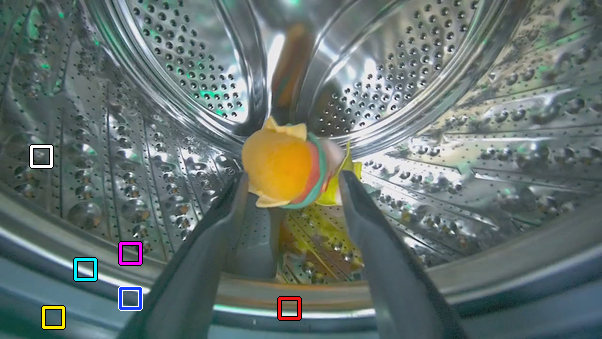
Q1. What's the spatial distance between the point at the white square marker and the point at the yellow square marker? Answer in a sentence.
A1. In the real scene, the point at the white square marker and the point at the yellow square marker are separated by 8.8 centimeters, point to point.

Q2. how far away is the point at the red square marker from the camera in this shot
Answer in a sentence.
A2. Along the camera's viewing axis, the point at the red square marker is 13.4 centimeters out.

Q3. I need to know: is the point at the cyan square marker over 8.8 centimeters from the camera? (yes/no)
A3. Yes

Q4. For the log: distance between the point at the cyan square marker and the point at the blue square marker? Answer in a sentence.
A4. The point at the cyan square marker and the point at the blue square marker sit about 3.1 centimeters from each other.

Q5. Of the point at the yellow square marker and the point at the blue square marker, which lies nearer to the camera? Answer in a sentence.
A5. Between the point at the yellow square marker and the point at the blue square marker, the one more in the foreground is the point at the yellow square marker.

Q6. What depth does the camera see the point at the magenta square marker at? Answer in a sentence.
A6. Along the camera's viewing axis, the point at the magenta square marker is 14.7 centimeters out.

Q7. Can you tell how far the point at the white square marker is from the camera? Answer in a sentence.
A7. The z-distance from the camera to the point at the white square marker is 12.6 centimeters.

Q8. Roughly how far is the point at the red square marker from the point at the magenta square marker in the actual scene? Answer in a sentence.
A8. Measured point to point, the point at the red square marker and the point at the magenta square marker are 10.8 centimeters apart.

